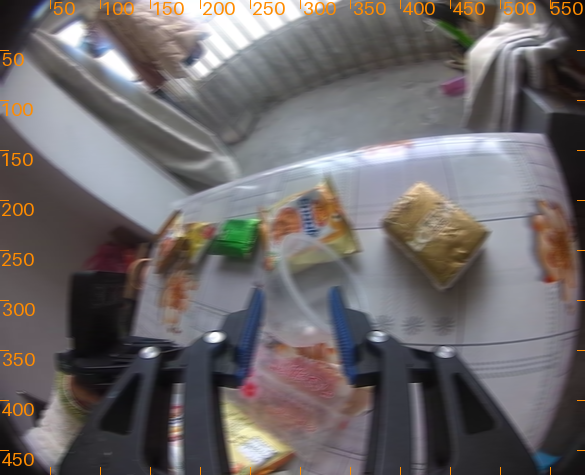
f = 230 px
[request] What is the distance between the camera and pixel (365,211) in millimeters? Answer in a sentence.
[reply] The camera is separated from pixel (365,211) by 206 mm.
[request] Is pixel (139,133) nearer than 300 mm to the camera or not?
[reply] No.
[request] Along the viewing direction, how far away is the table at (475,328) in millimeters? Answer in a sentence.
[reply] The scene depth at the table at (475,328) is 113 mm.
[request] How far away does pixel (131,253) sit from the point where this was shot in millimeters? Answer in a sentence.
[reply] The distance between the lens and pixel (131,253) is 841 mm.
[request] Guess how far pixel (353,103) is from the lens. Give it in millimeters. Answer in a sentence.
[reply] The scene depth at pixel (353,103) is 1050 mm.
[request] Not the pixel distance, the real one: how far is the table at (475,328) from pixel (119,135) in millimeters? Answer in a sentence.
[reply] Taking depth into account, the table at (475,328) and pixel (119,135) are 1225 mm apart.
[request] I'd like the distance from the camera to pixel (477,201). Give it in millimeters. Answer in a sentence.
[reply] The z-distance from the camera to pixel (477,201) is 147 mm.
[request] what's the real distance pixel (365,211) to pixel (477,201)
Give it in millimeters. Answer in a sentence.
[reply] The estimated distance from pixel (477,201) to pixel (365,211) is 108 mm.
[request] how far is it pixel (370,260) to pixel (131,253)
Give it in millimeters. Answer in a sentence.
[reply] The actual distance between pixel (370,260) and pixel (131,253) is close to 1074 mm.
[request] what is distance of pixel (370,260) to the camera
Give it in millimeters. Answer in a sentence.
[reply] Measured from the camera, pixel (370,260) is 183 mm away.
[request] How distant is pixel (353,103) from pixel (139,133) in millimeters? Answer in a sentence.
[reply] The segment joining pixel (139,133) and pixel (353,103) has a length of 1105 mm.
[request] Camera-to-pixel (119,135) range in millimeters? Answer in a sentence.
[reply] The range from the camera to pixel (119,135) is 687 mm.
